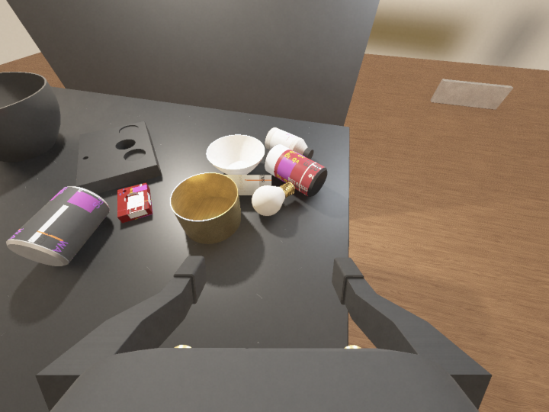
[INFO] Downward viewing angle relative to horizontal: 50°
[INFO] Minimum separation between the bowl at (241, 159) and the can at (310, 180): 0.005 m
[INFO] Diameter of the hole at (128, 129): 0.046 m
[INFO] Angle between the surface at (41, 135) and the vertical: 30°
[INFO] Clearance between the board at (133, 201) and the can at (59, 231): 0.011 m
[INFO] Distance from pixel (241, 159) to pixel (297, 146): 0.135 m
